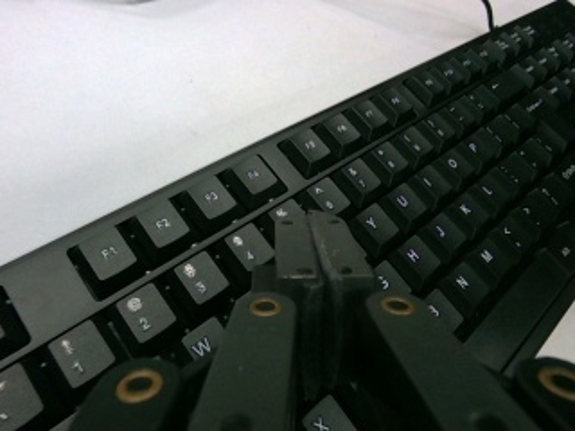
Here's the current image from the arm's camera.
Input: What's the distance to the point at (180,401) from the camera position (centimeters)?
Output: Estimated at 5.4 centimeters.
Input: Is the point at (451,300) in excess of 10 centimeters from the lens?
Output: yes
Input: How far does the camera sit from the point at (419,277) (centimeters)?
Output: 14.2 centimeters.
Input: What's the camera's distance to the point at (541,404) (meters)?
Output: Maybe 0.052 meters.
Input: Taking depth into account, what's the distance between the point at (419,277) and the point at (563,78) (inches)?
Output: My estimate is 7.4 inches.
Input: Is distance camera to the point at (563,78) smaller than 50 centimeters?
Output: yes
